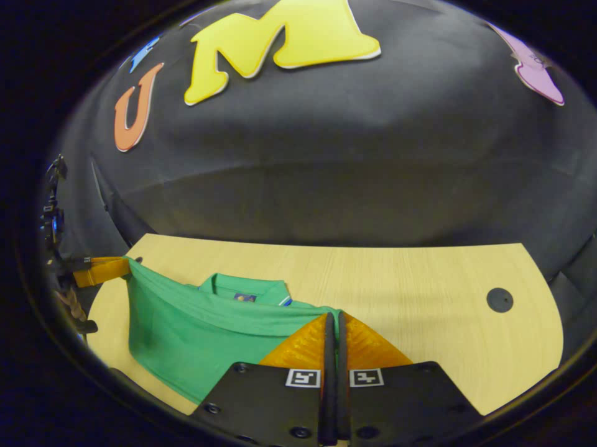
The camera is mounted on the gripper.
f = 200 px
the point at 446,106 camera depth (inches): 6
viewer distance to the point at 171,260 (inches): 17
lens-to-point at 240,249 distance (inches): 16
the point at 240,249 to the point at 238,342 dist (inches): 9
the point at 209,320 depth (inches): 9
